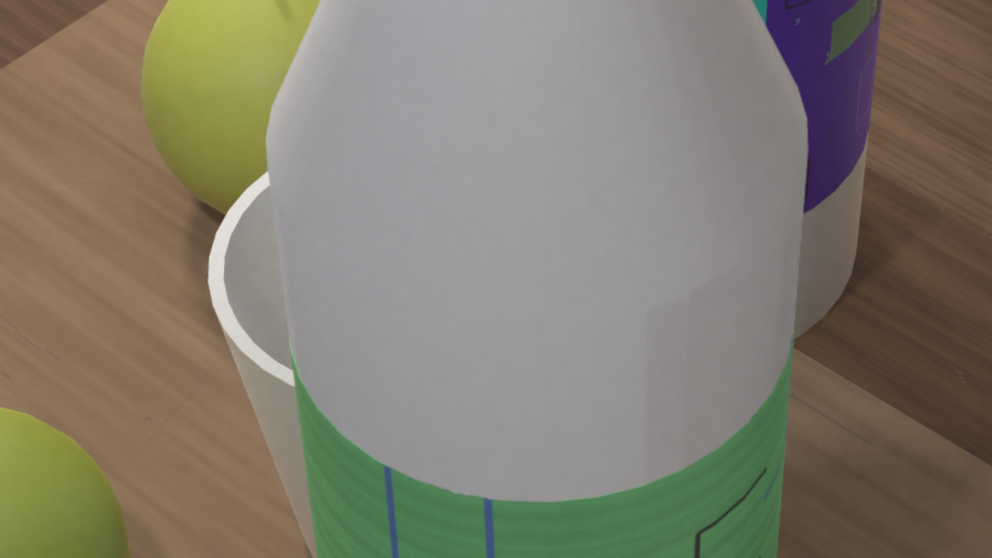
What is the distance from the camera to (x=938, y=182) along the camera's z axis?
1.021 meters

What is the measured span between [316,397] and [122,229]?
255mm

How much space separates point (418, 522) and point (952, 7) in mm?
639

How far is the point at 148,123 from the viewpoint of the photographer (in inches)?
23.36

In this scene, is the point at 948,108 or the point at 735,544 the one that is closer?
the point at 735,544

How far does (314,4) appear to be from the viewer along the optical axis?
1.883 feet

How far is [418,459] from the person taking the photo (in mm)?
354

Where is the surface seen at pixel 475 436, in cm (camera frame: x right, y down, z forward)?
(-0.3, 2.2, 34.6)

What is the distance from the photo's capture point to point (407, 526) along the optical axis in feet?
1.204

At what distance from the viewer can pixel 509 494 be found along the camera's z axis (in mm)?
353

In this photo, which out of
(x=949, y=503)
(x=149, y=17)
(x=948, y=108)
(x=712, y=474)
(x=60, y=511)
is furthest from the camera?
(x=948, y=108)

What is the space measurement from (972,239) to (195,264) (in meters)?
0.185

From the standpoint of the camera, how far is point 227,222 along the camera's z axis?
19.76 inches

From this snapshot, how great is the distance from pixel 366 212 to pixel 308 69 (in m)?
0.023

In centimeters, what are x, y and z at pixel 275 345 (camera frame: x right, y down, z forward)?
(-4.6, 1.4, 52.3)

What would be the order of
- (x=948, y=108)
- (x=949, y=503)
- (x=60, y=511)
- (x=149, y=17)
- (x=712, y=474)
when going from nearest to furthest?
1. (x=712, y=474)
2. (x=60, y=511)
3. (x=949, y=503)
4. (x=149, y=17)
5. (x=948, y=108)

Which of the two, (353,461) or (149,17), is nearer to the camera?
(353,461)

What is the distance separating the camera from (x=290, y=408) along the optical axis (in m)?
0.479

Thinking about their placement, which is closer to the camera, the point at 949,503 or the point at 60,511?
the point at 60,511

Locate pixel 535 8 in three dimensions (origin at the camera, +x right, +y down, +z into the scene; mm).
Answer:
(5, -33, 313)

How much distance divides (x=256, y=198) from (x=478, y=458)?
0.555 ft

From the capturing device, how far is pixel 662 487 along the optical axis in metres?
0.358

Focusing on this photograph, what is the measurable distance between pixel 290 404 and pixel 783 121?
0.162 meters
